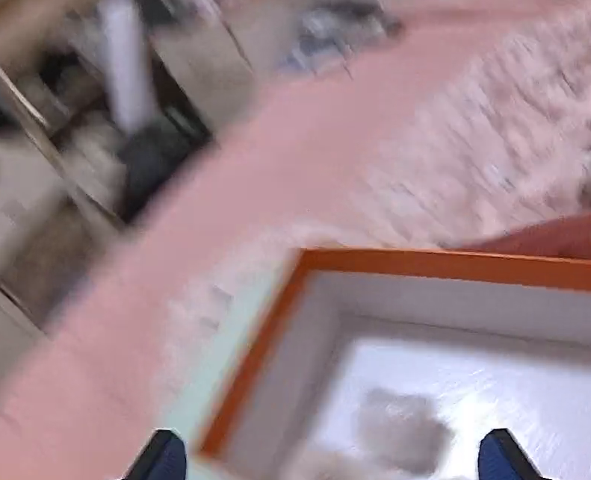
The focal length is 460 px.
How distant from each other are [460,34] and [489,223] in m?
0.885

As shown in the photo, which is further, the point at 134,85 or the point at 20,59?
the point at 20,59

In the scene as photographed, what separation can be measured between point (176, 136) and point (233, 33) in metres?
0.501

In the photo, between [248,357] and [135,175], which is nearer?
[248,357]

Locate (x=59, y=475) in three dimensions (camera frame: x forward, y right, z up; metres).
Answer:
(0.584, -0.383, -0.351)

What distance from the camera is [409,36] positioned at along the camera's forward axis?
1248mm

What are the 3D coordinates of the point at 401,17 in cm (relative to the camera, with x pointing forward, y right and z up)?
(132.1, 31.8, 72.3)

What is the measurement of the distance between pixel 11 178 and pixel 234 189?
1.254 metres

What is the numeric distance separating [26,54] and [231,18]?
1.210 meters

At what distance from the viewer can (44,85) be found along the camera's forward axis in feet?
5.577

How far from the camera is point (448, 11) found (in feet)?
3.994

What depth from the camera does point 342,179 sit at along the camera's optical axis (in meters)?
0.813

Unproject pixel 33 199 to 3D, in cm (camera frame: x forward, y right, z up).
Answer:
(173.0, -111.0, 20.9)

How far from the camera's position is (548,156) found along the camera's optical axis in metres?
0.442

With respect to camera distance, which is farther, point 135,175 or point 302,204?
point 135,175

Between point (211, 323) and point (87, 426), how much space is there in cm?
36.0

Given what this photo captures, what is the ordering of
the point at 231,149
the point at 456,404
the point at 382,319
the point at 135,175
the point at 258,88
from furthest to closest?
the point at 135,175 → the point at 258,88 → the point at 231,149 → the point at 382,319 → the point at 456,404

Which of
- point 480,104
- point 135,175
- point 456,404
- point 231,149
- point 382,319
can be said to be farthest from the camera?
point 135,175

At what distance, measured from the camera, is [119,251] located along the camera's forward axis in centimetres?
105.5

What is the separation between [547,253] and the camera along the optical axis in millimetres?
249

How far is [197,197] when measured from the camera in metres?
1.052

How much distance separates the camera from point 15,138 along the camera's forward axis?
5.385 feet

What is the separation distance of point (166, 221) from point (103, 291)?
218 millimetres
